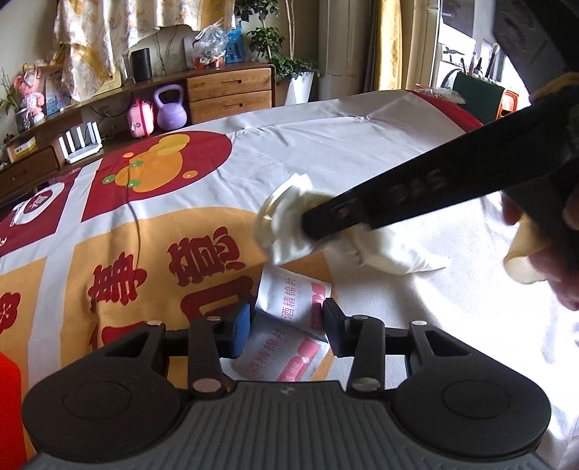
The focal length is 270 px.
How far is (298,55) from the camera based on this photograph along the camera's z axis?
149.6cm

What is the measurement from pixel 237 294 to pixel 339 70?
5.837 ft

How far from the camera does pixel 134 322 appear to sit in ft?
0.51

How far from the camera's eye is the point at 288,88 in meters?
1.49

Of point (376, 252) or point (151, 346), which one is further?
point (376, 252)

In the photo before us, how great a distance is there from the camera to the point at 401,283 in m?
0.18

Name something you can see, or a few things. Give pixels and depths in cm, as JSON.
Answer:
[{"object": "wipe packets", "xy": [289, 325], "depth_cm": 14.1}]

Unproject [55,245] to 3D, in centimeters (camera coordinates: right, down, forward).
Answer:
(-24.9, 0.5, 21.2)

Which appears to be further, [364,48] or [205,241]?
[364,48]

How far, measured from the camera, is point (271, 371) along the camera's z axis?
0.13m

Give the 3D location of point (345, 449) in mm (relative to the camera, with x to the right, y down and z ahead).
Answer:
(10, 37, 37)

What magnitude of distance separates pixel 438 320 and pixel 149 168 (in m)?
0.36

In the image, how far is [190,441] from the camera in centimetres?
3.8

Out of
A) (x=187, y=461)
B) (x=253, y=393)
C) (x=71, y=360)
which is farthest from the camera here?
(x=71, y=360)

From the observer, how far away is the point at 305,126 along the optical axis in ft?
1.39

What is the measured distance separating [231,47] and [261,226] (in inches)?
69.28

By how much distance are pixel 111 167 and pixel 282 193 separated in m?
0.32

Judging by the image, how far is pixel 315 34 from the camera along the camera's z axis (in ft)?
4.72
